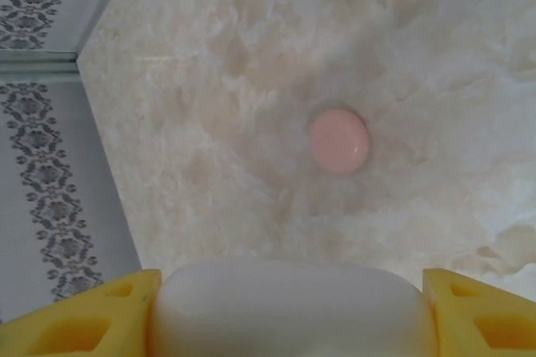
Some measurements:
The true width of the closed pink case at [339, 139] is 4.7 cm.
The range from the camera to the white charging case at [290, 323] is 7.2 cm.
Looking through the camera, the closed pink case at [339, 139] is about 29.9 cm away.
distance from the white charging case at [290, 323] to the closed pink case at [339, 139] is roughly 23.2 cm
